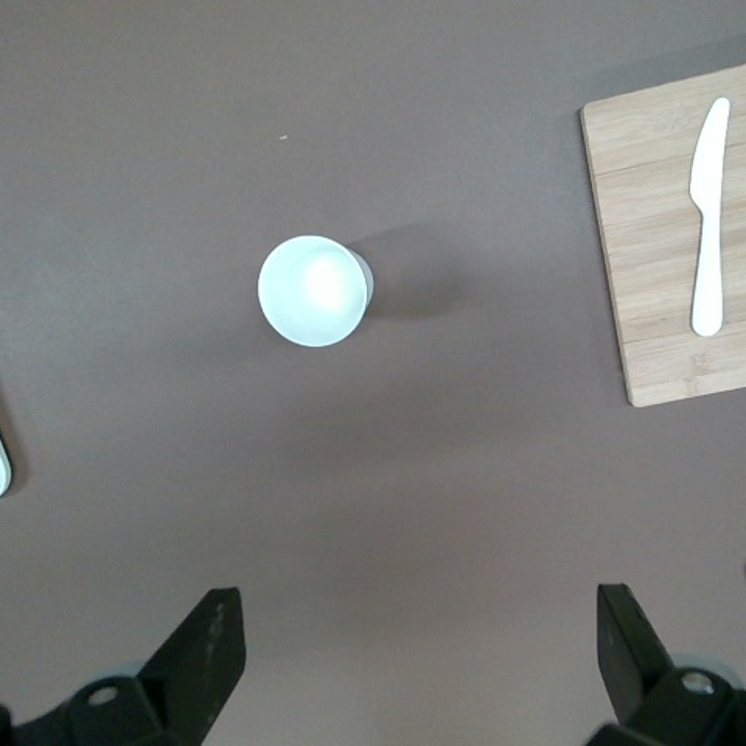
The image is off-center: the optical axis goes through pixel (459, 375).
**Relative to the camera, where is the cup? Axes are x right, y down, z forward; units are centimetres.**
-11.2, -7.2, 47.0

